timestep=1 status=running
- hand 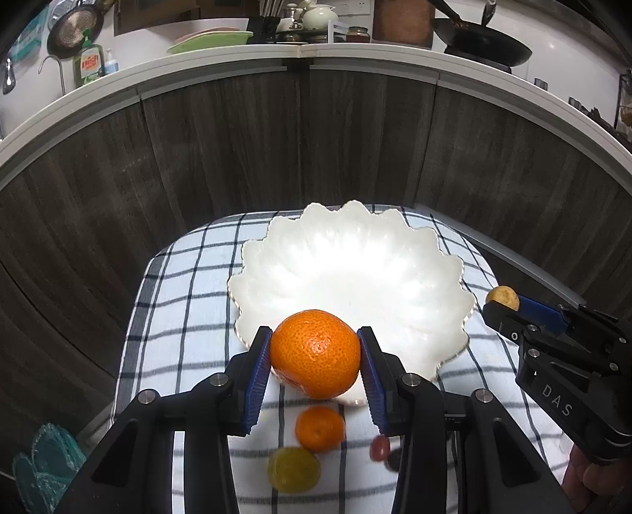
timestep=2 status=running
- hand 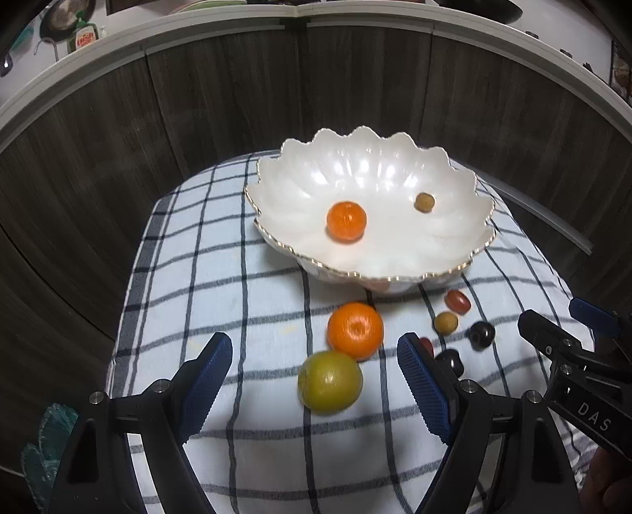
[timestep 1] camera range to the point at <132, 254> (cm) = 44.4
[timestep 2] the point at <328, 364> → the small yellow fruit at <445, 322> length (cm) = 11.9
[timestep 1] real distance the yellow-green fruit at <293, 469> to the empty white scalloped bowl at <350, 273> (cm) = 26.6
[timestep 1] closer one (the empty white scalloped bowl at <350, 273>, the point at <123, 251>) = empty white scalloped bowl at <350, 273>
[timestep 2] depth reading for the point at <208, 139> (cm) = 51.0
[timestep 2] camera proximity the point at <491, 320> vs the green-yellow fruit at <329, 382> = green-yellow fruit at <329, 382>
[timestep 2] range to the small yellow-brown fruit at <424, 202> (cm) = 30.3
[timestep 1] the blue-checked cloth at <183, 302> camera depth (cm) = 31.7
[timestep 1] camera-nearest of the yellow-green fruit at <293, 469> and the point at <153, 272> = yellow-green fruit at <293, 469>
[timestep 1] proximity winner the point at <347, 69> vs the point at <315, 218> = point at <315, 218>
